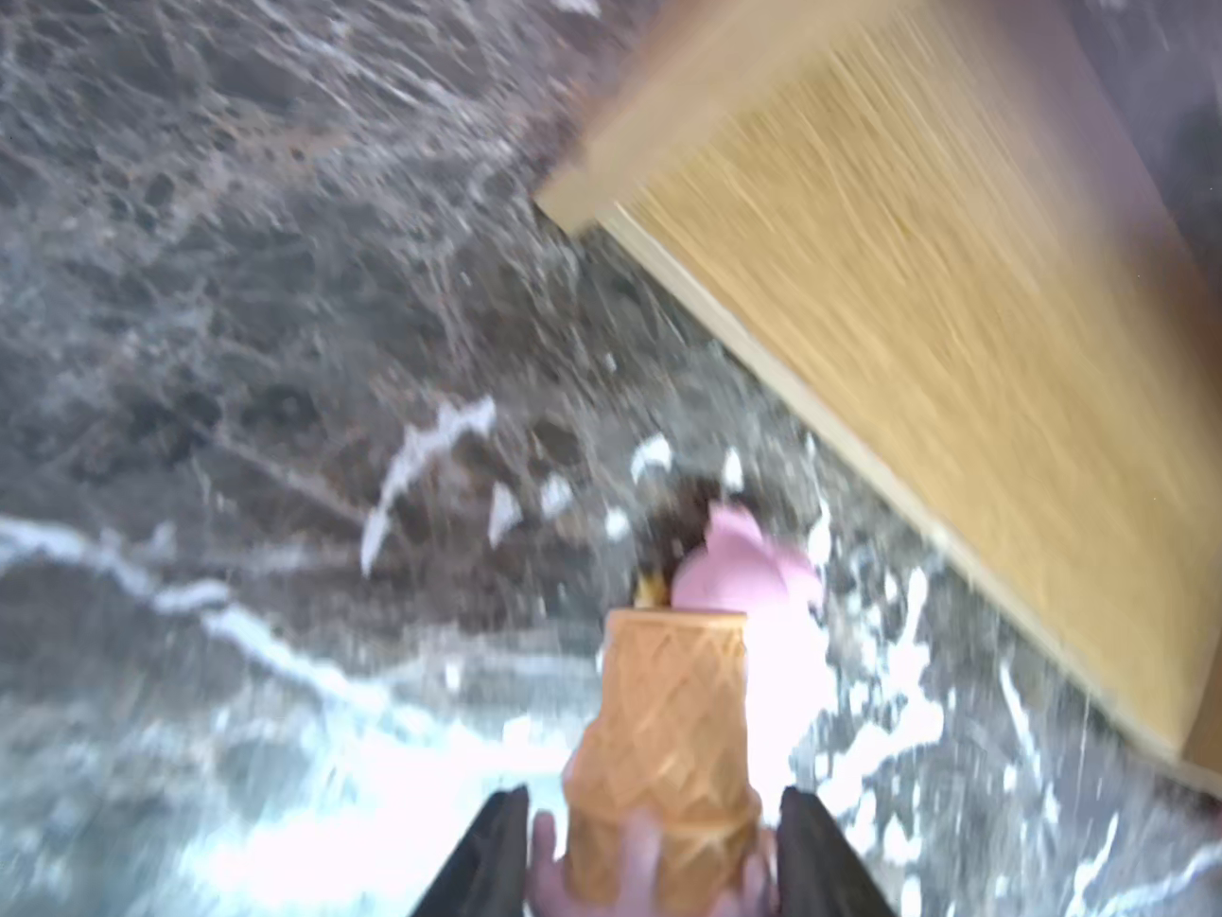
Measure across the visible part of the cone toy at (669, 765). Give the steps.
Physical size ≈ 2.5 cm
Edges: (569, 765), (747, 765)
Size in pixels = 747 - 569 = 178 px
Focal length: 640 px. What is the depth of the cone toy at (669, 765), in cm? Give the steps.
Distance from the camera = focal length × physical size / size in pixels = 640 × 2.5 / 178 = 9.0 cm
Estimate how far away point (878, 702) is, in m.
0.21
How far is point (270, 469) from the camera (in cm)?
12.5
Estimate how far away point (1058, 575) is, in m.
0.21
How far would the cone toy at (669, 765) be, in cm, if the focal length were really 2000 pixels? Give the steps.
Distance from the camera = focal length × physical size / size in pixels = 2000 × 2.5 / 178 = 28.1 cm
